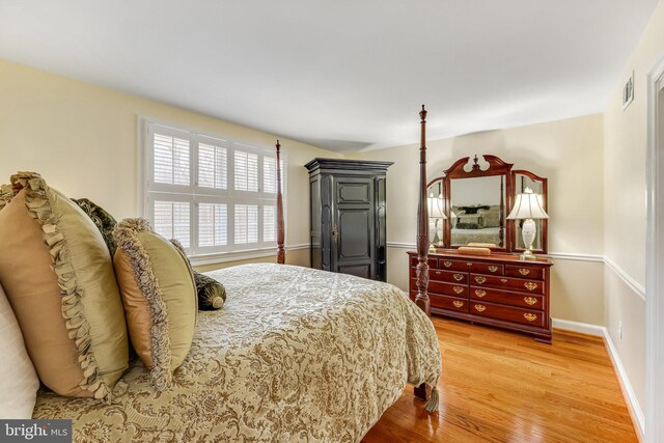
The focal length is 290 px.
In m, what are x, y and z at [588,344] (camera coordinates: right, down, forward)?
(2.50, 1.20, 2.83)

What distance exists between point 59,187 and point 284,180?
2270 mm

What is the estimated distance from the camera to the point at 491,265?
317cm

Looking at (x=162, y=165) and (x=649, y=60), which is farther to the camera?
(x=162, y=165)

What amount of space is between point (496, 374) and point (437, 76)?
2401mm

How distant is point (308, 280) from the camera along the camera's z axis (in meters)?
1.97

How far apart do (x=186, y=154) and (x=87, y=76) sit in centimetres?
95

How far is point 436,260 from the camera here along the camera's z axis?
3.50m

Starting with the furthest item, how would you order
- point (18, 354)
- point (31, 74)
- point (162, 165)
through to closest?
1. point (162, 165)
2. point (31, 74)
3. point (18, 354)

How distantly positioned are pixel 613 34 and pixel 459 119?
59.5 inches

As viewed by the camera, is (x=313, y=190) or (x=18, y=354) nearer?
(x=18, y=354)

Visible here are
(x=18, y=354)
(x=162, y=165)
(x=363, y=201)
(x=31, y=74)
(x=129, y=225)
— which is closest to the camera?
(x=18, y=354)

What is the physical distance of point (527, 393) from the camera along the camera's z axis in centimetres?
205

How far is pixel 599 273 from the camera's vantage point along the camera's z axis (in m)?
3.05

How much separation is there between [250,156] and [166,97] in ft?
3.67

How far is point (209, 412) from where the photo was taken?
88 cm

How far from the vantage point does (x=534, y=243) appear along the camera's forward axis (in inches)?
133

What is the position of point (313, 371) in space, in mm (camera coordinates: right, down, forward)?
(-74, 611, 1178)

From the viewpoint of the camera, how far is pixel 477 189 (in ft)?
12.0

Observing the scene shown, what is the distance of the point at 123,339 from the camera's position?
2.84 ft

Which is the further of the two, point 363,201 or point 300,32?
point 363,201

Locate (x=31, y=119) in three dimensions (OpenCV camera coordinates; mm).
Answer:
(-2205, -747, 2129)

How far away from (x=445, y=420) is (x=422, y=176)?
1619mm
